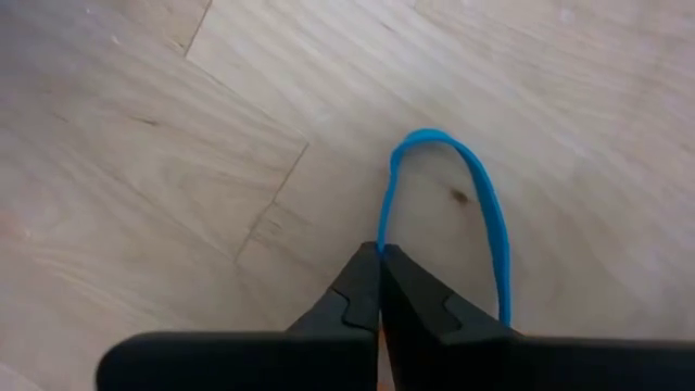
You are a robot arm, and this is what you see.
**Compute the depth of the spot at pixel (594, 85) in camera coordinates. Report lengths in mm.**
89 mm

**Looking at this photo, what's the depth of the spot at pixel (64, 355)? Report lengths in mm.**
128 mm

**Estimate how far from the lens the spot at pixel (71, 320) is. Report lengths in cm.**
12.5 cm

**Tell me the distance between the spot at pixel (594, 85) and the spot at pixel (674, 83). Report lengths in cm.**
1.8 cm

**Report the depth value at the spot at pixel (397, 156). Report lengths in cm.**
9.8 cm

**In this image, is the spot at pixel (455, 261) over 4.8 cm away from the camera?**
Yes

